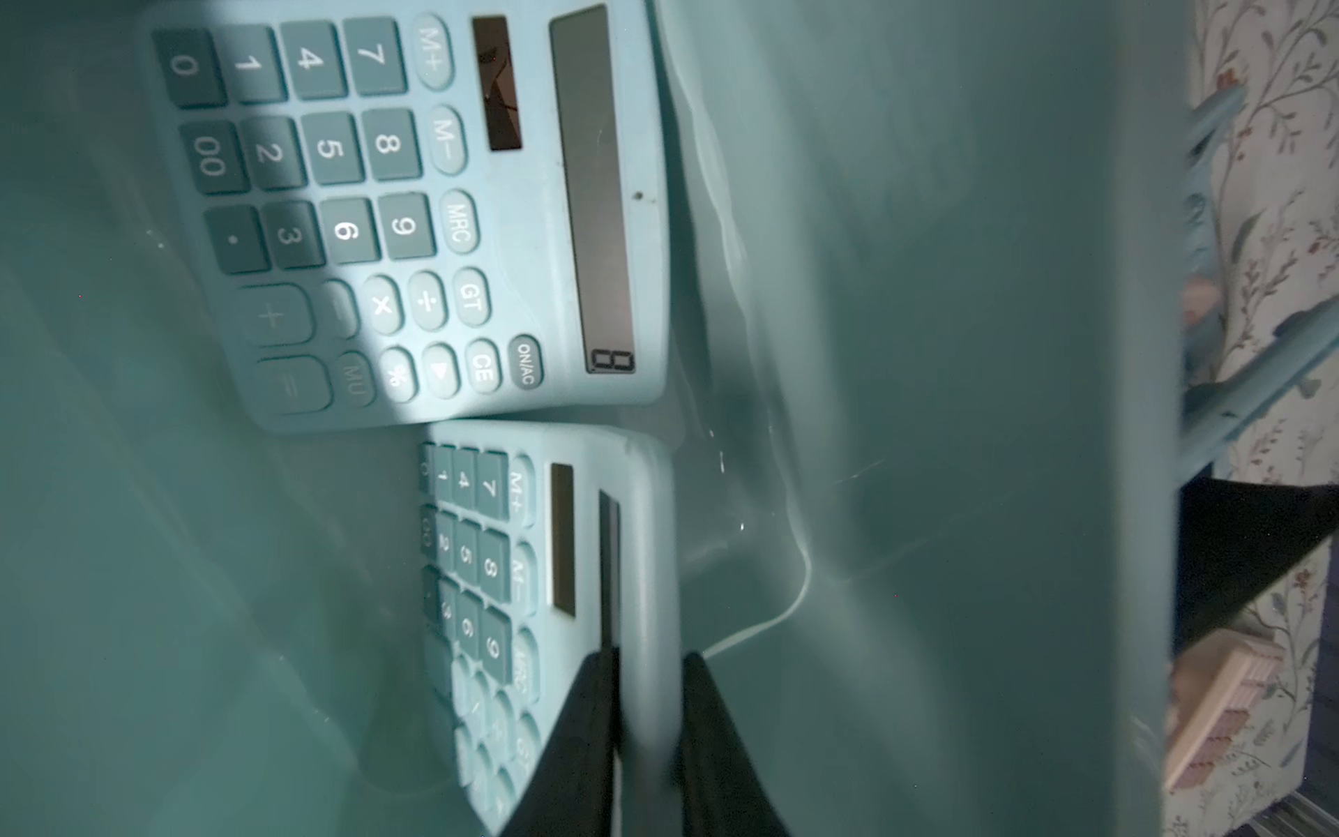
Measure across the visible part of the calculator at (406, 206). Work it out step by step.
Physical size ≈ 14.3 cm
Opposite edges: (180, 219), (664, 193)
Apparent size = √((664 - 180)² + (219 - 193)²) = 485 px
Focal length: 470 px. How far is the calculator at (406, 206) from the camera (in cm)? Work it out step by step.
Depth = focal length × physical size / apparent size = 470 × 14.3 / 485 = 13.9 cm
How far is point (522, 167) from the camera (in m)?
0.146
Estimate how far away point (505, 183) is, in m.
0.146
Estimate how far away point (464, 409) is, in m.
0.156
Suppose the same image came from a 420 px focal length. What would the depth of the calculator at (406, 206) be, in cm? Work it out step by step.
Depth = focal length × physical size / apparent size = 420 × 14.3 / 485 = 12.4 cm
